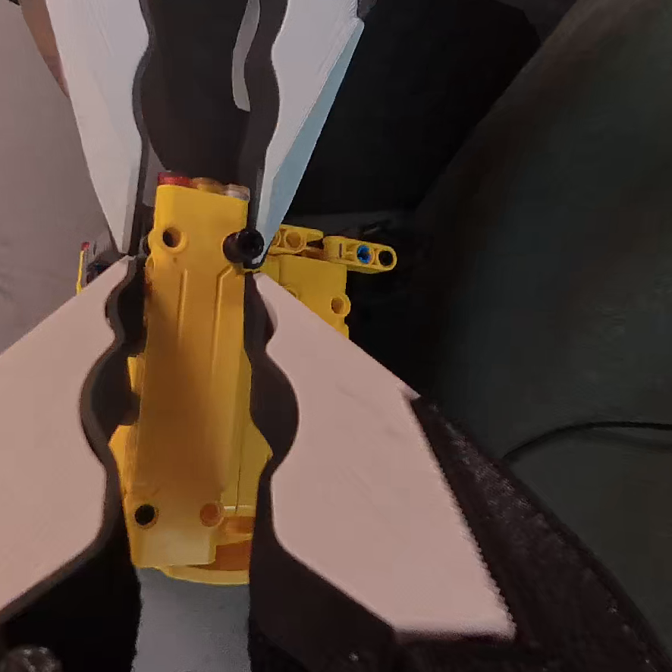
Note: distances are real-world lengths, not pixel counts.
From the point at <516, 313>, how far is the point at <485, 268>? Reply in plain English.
The direct distance between the point at <516, 313> and the point at <485, 268> works out to 0.025 m.

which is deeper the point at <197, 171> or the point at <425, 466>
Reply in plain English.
Between the point at <425, 466> and the point at <197, 171>, the one that lies farther from the camera is the point at <197, 171>.

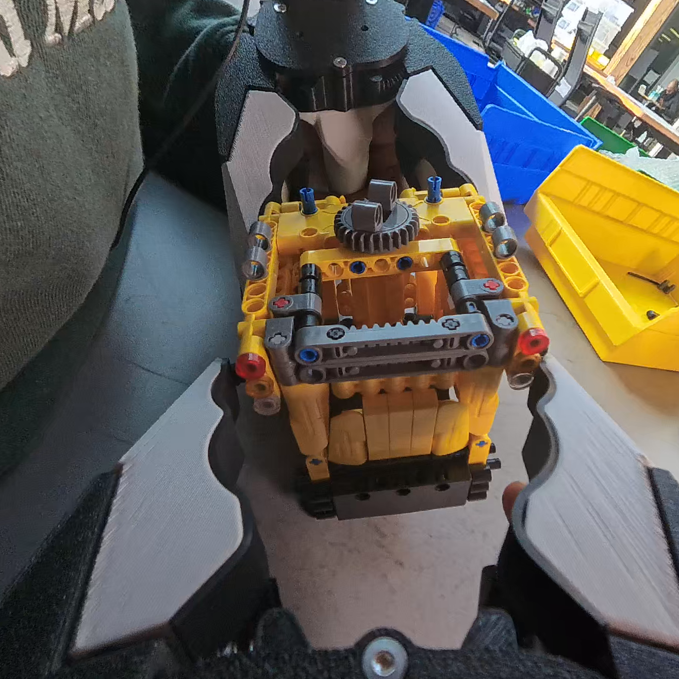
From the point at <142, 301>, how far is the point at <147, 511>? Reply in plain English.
The direct distance between the point at <142, 301> and the point at <147, 511> works out to 0.172 m.

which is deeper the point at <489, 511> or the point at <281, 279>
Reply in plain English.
Between the point at <281, 279> and the point at <489, 511>, the one that lies farther from the camera is the point at <489, 511>.

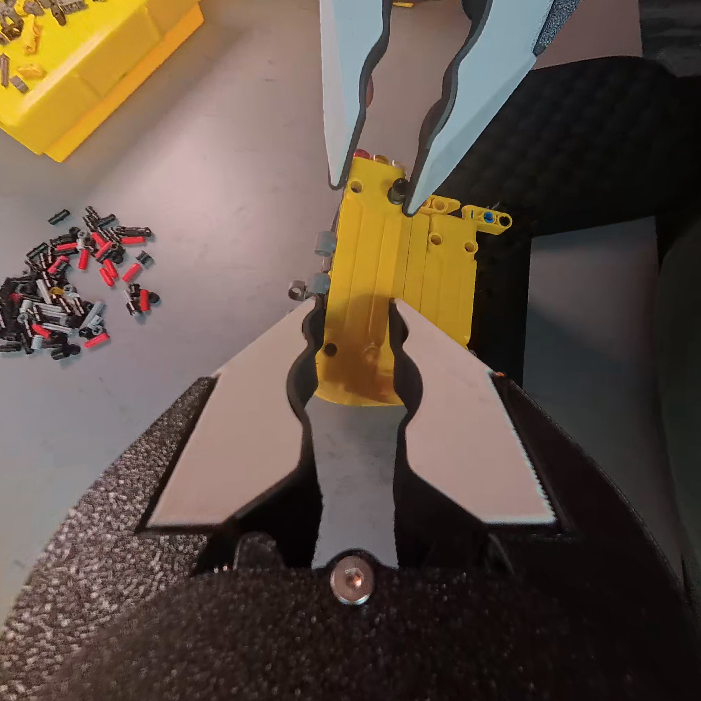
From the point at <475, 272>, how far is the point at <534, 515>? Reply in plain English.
The direct distance between the point at <475, 272> and the point at <534, 515> works out to 0.134 m.

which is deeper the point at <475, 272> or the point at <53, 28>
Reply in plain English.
Between the point at <53, 28> and the point at <475, 272>, the one that lies farther from the camera is the point at <53, 28>.

